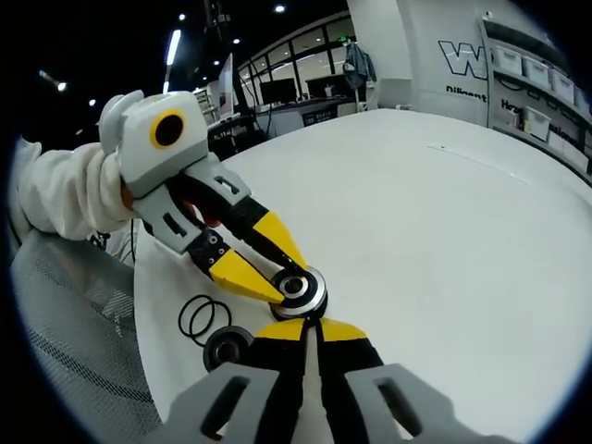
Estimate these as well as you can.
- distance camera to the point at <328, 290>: 13.9 cm.
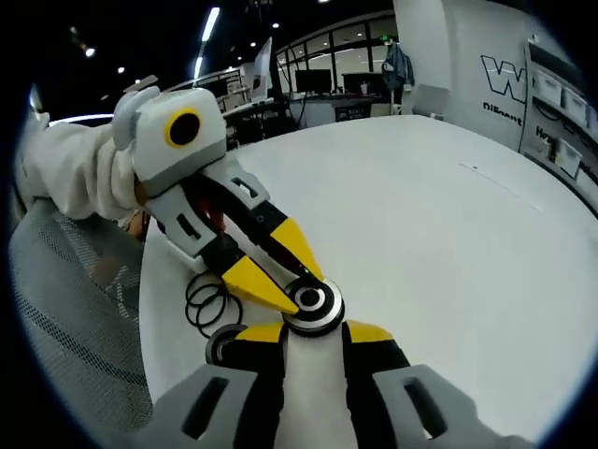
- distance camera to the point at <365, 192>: 24.8 cm.
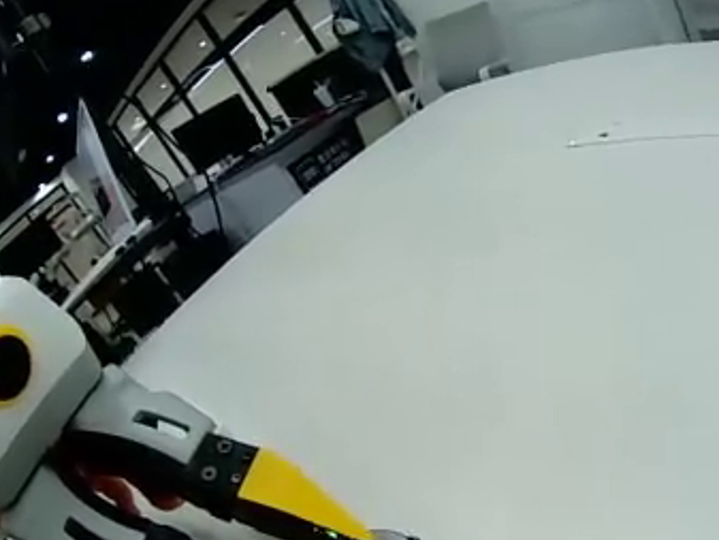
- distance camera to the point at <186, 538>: 11.3 cm.
